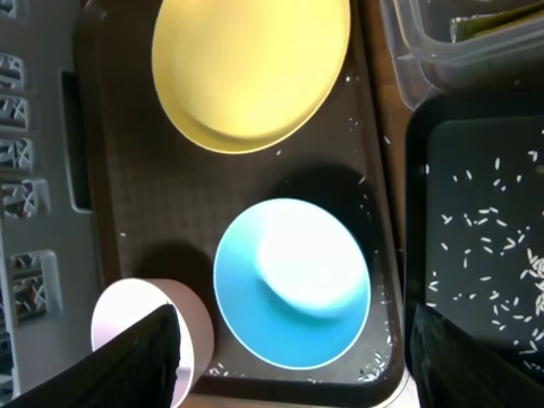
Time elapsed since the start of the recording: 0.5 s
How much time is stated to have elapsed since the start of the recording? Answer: 0.5 seconds
What is the distance between the camera and the blue bowl at x=294, y=282, in inches? Digits only. Answer: 11.8
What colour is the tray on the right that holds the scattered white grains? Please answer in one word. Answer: Black
Estimate the camera's range to point x=442, y=133. Use inches. Digits only. Answer: 9.8
Taking point x=274, y=315 as the closer one, how much farther is point x=156, y=201, in inches? Digits only. Answer: 2.9
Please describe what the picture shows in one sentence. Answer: A yellow bowl, a blue bowl and a pink cup rest on a dark brown tray, with a black tray holding scattered white grains to the right, a clear container at the upper right and a grey basket at the left.
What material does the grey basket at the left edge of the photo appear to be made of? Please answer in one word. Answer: Plastic
